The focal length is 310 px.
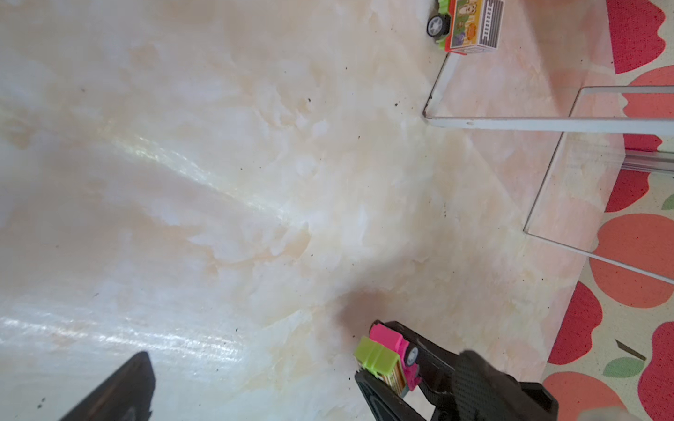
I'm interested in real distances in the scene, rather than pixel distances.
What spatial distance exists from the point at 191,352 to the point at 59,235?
0.083 m

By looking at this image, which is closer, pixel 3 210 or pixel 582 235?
pixel 3 210

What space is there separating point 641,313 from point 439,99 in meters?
0.738

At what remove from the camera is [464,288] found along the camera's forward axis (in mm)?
363

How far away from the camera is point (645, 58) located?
53.2 cm

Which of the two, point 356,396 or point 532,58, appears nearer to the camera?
point 356,396

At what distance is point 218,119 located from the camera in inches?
5.43

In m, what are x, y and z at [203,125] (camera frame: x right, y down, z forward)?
(-0.060, -0.036, 0.134)

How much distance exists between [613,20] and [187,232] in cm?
63.9

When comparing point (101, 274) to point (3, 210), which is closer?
point (3, 210)

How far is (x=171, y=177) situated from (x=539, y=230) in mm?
504

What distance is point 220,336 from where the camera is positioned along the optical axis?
0.557ft

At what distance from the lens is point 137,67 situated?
11.2 cm

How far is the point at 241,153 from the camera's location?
150mm

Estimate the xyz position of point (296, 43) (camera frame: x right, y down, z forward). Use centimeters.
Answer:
(-2.1, -8.0, 15.4)

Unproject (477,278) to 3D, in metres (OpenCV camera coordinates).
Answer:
(0.157, 0.070, 0.381)

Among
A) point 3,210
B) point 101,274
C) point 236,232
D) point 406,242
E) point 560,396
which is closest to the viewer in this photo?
point 3,210

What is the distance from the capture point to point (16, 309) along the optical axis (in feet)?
0.351

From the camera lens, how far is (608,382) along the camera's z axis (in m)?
0.699

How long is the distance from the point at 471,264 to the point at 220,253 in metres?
0.288

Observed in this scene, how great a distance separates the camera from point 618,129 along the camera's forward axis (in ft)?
0.544

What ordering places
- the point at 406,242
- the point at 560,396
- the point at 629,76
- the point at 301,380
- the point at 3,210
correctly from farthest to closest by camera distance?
the point at 560,396, the point at 629,76, the point at 406,242, the point at 301,380, the point at 3,210

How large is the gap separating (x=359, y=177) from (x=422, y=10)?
4.50 inches
